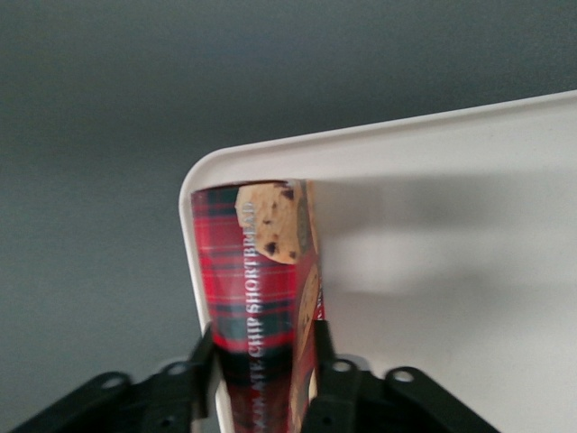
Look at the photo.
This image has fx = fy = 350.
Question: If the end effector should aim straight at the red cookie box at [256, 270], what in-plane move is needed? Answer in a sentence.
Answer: Jog 0.0 in left and 1.6 in up.

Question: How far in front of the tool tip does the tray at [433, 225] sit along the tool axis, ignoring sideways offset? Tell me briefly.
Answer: 1.3 in along the approach axis.

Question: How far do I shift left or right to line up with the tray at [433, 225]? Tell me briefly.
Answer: About 3.5 in right, I think.

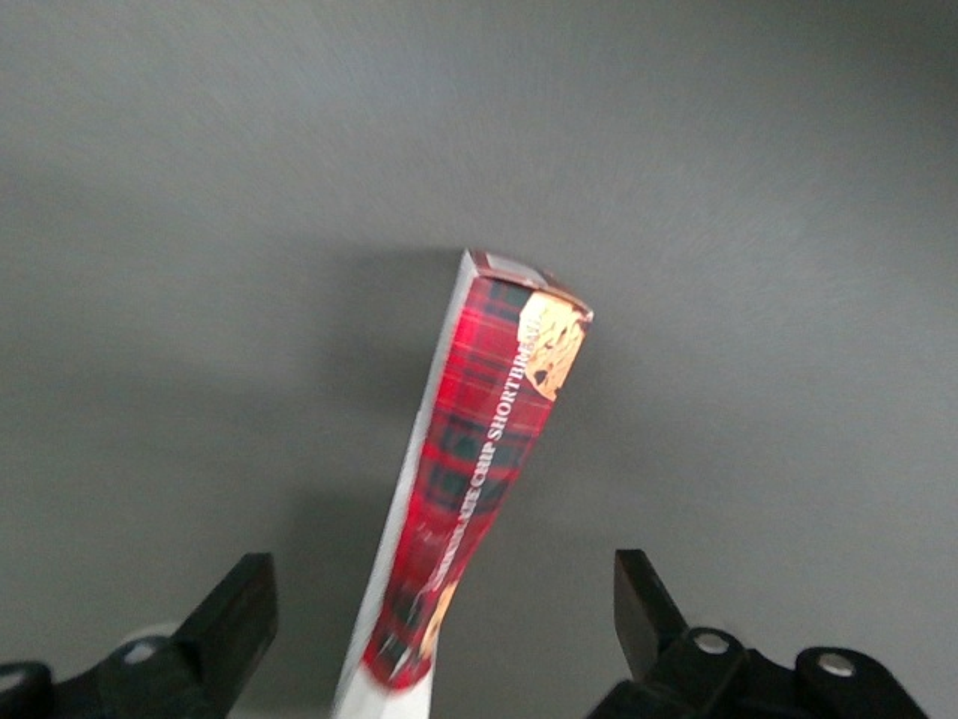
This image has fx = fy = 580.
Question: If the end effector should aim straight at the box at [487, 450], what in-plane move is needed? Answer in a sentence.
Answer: Jog 0.5 in right and 0.7 in up.

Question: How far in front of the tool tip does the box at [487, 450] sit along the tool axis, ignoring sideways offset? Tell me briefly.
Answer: 1.4 in along the approach axis.

